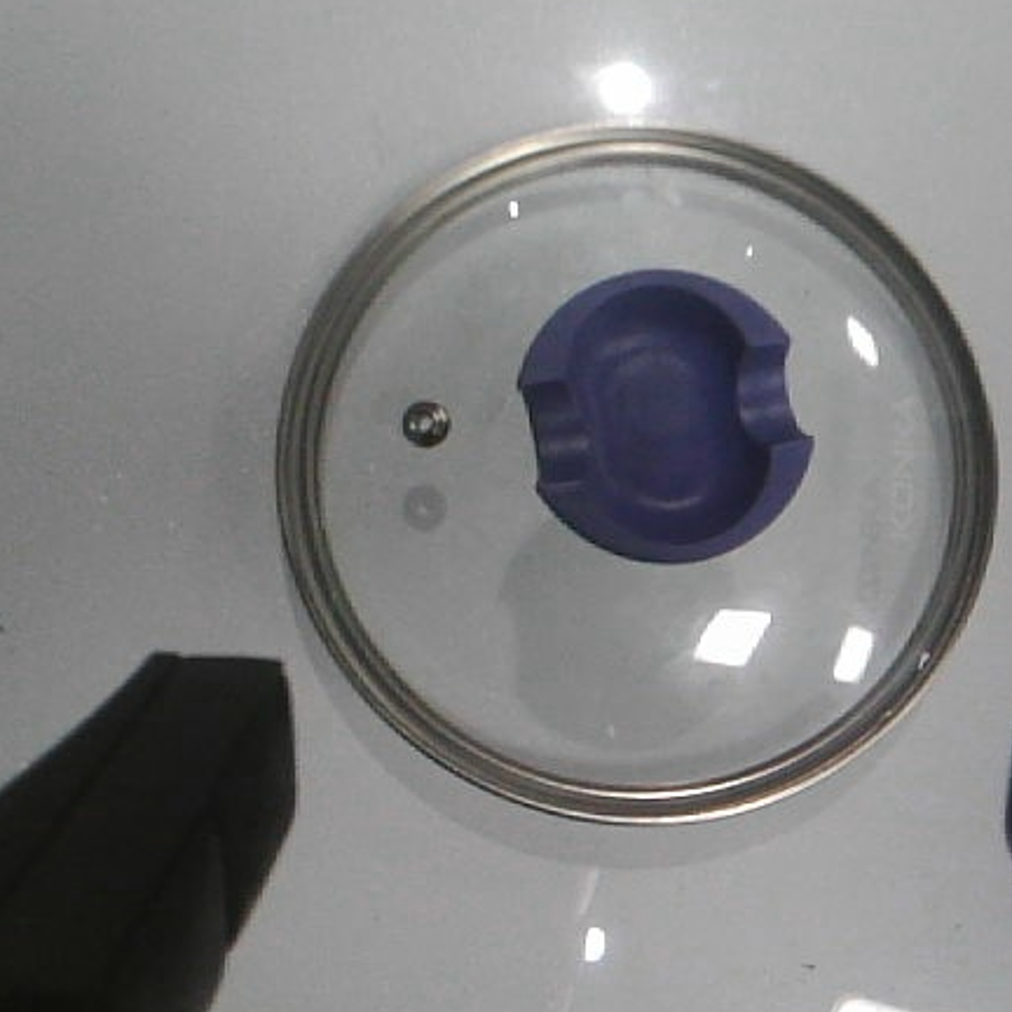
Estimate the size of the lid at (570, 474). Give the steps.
Real size ≈ 17.2 cm
Opposite edges: (279, 474), (994, 474)
Apparent size = 994 - 279 = 715 px
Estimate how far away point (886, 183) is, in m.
0.306
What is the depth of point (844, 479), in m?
0.289
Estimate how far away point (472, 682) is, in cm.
27.0
